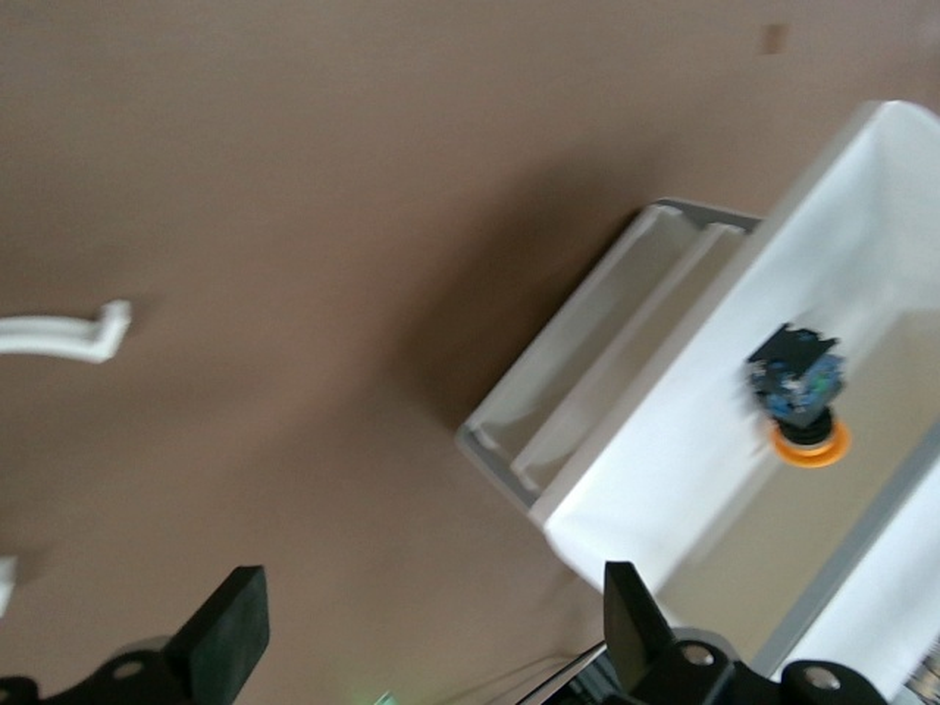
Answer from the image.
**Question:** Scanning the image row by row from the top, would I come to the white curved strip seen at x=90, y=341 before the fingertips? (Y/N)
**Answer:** Y.

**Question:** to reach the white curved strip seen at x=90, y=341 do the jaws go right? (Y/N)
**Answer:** N

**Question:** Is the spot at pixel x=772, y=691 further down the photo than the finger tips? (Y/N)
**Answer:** Y.

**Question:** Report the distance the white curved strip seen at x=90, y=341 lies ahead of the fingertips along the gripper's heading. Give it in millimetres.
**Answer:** For the fingertips to be even with the white curved strip seen at x=90, y=341, the arm must advance 135 millimetres.

